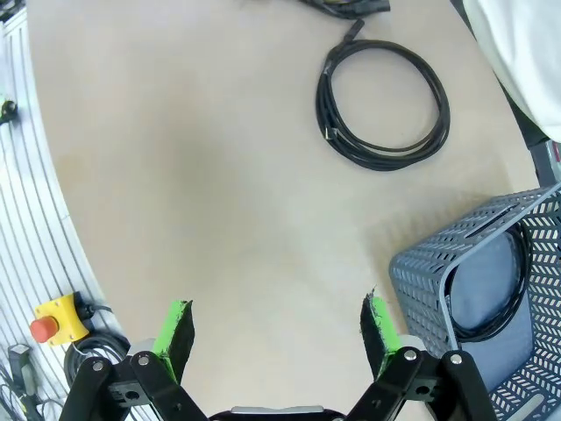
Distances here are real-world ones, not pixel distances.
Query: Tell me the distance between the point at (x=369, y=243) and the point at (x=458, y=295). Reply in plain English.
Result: The distance separating the point at (x=369, y=243) and the point at (x=458, y=295) is roughly 0.142 metres.
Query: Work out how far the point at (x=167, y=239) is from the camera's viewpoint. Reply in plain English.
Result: From the lens, the point at (x=167, y=239) is about 0.325 metres away.
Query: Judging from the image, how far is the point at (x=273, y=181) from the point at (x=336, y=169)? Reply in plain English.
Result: Measured point to point, the point at (x=273, y=181) and the point at (x=336, y=169) are 0.070 metres apart.
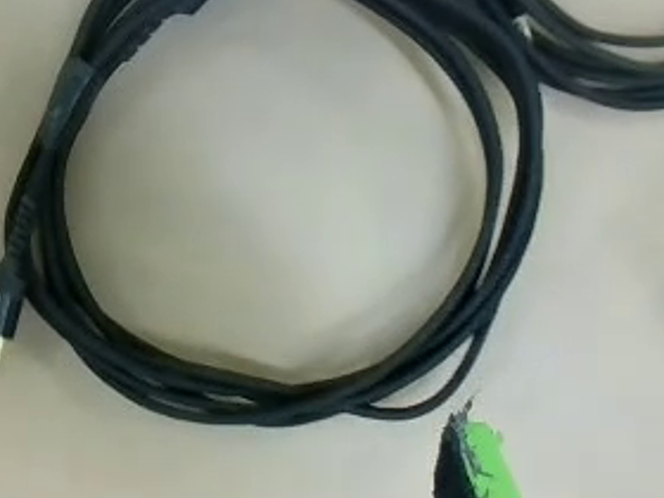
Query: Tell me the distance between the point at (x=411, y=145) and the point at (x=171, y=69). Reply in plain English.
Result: The distance separating the point at (x=411, y=145) and the point at (x=171, y=69) is roughly 0.084 metres.
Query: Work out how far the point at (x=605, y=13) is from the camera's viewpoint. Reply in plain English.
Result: From the lens, the point at (x=605, y=13) is about 0.293 metres away.
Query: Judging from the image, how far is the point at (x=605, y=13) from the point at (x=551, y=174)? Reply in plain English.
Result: Measured point to point, the point at (x=605, y=13) and the point at (x=551, y=174) are 0.062 metres apart.
